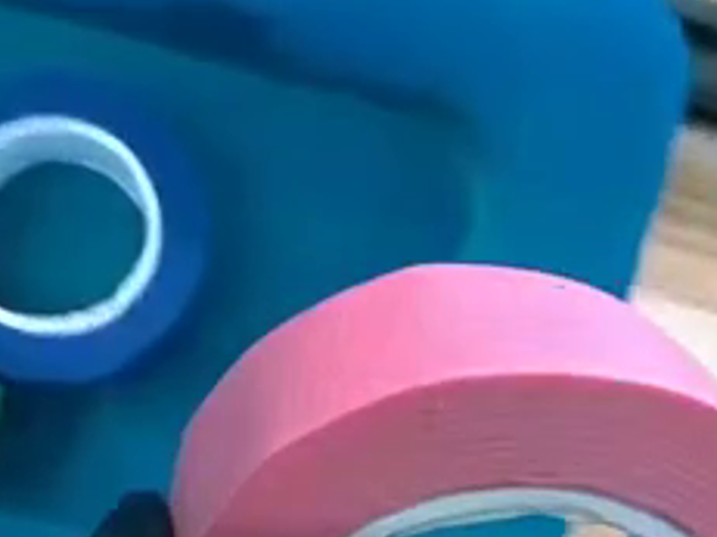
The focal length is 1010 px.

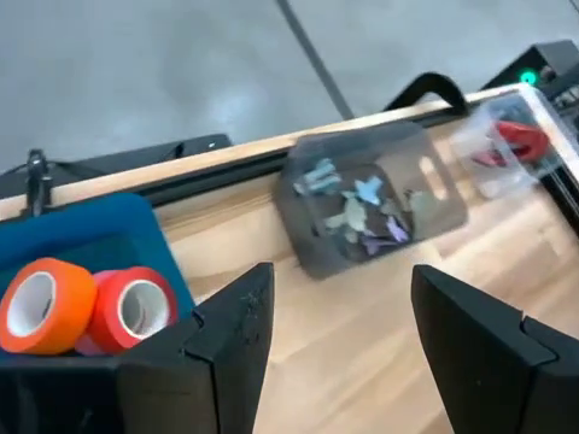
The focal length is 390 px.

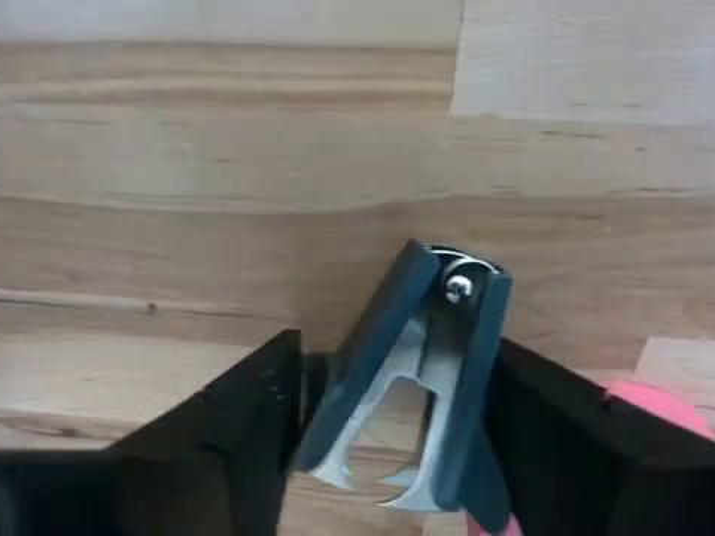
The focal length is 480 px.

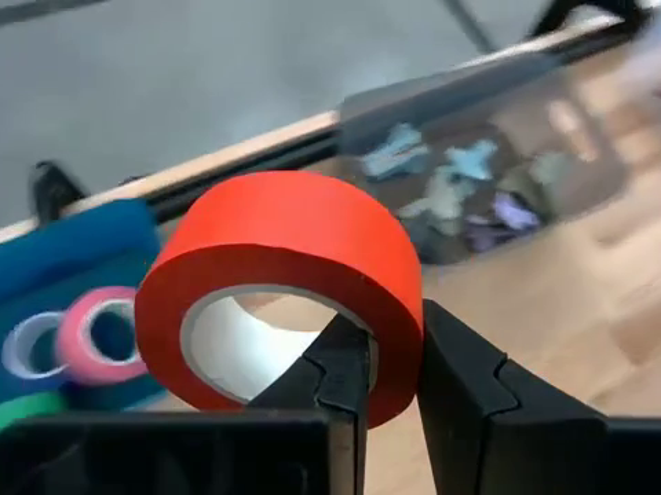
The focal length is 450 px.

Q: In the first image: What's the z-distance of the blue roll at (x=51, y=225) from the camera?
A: 216 mm
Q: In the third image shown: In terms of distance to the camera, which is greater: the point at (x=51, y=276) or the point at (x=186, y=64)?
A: The point at (x=51, y=276)
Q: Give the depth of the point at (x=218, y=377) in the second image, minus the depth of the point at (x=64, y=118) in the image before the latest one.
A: -30 mm
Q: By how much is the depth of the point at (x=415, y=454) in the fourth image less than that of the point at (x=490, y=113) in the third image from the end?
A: 253 mm
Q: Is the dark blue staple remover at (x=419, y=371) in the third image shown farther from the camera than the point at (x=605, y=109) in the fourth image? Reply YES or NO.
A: NO
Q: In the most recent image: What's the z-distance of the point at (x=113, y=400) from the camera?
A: 293 mm
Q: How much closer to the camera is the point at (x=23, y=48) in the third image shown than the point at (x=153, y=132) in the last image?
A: 1298 mm
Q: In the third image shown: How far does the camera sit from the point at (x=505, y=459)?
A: 86 mm
